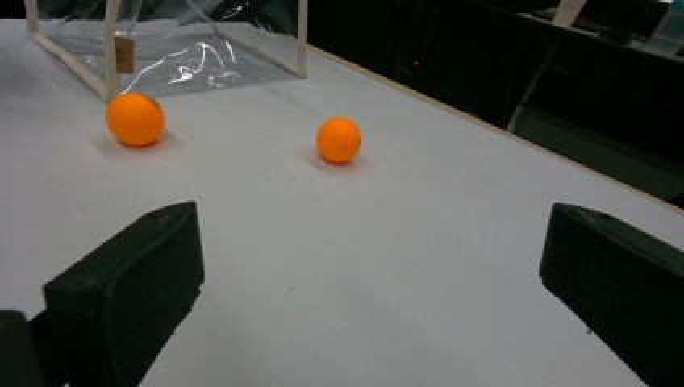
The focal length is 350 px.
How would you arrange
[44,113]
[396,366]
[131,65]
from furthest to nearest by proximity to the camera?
1. [131,65]
2. [44,113]
3. [396,366]

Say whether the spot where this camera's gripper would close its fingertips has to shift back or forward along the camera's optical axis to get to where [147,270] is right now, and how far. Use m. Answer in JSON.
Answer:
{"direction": "back", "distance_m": 0.049}

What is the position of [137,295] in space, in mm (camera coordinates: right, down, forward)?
(-35, 18, 60)

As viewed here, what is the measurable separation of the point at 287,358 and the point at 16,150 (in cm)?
24.3

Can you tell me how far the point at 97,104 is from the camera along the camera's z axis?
1.047 ft

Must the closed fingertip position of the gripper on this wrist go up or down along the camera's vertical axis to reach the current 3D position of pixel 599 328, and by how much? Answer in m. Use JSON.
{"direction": "down", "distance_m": 0.022}

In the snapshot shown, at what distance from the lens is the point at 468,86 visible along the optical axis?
1.735 m

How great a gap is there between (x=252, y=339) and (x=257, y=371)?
0.053ft

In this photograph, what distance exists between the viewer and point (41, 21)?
44.5 cm

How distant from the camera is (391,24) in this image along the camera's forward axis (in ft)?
5.845

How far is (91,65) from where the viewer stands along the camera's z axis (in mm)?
374

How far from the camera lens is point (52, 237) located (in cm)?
19.2

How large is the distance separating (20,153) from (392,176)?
0.921 ft

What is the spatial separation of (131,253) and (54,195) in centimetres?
21.1

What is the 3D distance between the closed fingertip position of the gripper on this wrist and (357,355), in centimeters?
9.4

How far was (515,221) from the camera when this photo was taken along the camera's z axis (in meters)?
0.300

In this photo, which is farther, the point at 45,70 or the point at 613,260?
the point at 45,70

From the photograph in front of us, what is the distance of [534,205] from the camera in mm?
329

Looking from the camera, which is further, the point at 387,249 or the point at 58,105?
the point at 58,105

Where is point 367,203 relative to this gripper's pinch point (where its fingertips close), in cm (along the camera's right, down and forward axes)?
(1.1, 0.2, 16.4)

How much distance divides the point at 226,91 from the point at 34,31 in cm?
23.9

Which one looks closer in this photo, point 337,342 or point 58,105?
point 337,342

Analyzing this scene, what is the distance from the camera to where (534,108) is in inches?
60.01

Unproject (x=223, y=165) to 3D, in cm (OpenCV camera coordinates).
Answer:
(-9.4, -2.2, 28.0)

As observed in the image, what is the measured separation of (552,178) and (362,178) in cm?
23.3

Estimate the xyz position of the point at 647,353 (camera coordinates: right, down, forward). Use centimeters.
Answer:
(5.7, 3.0, 6.5)

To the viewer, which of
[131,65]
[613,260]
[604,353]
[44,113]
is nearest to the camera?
[613,260]
